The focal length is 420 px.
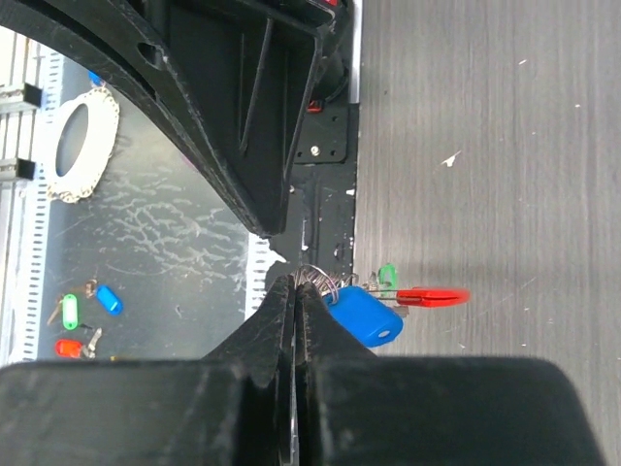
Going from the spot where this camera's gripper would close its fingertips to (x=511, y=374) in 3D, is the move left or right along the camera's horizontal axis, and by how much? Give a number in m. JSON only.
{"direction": "right", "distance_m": 0.022}

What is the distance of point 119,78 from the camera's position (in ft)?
0.47

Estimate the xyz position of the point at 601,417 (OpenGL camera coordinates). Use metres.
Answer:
(0.264, -0.168, -0.380)

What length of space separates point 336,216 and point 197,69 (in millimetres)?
347

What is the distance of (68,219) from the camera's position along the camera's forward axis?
1.974 ft

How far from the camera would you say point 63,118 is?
2.020 ft

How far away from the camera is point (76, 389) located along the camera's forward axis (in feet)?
0.11

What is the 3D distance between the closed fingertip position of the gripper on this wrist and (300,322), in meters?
0.05

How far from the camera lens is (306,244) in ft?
1.58

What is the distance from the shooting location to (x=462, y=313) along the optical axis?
0.42 m

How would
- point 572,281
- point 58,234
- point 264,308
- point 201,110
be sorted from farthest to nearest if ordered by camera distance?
point 58,234, point 572,281, point 201,110, point 264,308

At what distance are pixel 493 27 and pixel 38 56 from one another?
0.66 meters

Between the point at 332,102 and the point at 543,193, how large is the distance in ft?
0.79

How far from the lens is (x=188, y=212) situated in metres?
0.54

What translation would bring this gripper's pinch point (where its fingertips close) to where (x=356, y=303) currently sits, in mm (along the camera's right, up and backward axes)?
(22, -6, -7)

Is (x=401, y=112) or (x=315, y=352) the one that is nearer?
(x=315, y=352)

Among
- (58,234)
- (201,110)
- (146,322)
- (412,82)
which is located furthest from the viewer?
(58,234)

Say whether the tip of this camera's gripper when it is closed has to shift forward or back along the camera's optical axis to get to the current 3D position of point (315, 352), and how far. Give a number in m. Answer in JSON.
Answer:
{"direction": "back", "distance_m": 0.067}

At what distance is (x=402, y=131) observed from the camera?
18.14 inches

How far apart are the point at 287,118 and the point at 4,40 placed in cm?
76.9

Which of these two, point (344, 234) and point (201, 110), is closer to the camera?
point (201, 110)

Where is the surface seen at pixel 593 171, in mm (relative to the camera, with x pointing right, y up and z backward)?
(268, 58, -399)

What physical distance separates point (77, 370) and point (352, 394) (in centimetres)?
2.3

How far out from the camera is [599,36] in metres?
0.41

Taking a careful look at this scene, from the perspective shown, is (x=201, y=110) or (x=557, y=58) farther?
(x=557, y=58)

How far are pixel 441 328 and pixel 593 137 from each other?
235 mm

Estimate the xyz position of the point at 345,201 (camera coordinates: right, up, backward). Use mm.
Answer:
(39, 35, -474)
